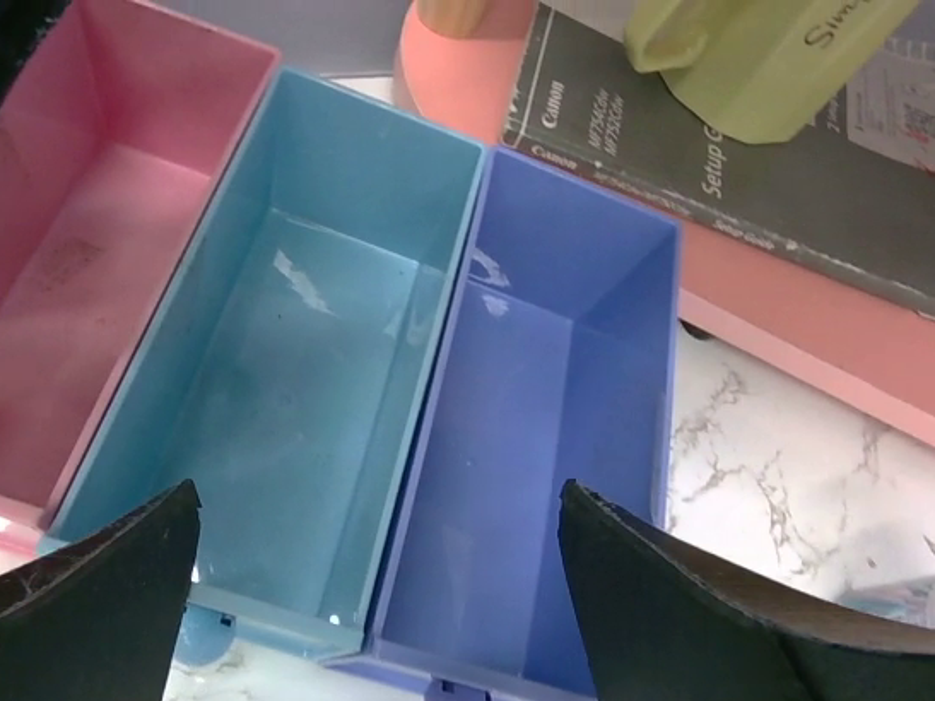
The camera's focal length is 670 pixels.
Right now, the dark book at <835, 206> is 28.9 cm from the gripper tips.
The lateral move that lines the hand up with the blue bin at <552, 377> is 7.3 cm right.
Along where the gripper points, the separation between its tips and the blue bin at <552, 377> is 11.2 cm.
